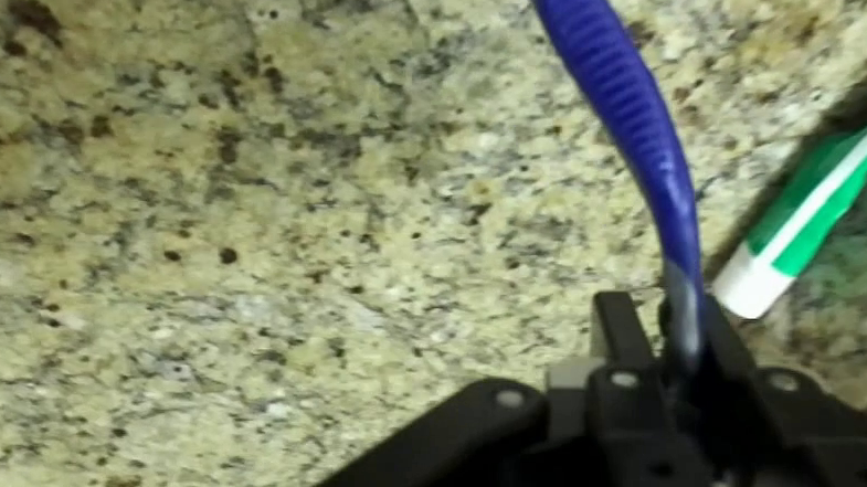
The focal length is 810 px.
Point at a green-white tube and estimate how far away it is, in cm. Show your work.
Position in the image: (811, 207)
Endpoints: (809, 155), (857, 194)
Apparent size = √((857 − 809)² + (194 − 155)²) = 62 px
Actual size ≈ 2.2 cm
Distance from the camera = focal length × actual size ÷ apparent size = 810 × 2.2 ÷ 62 = 28.7 cm
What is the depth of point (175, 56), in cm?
21.9
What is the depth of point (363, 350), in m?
0.313
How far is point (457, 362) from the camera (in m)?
0.332
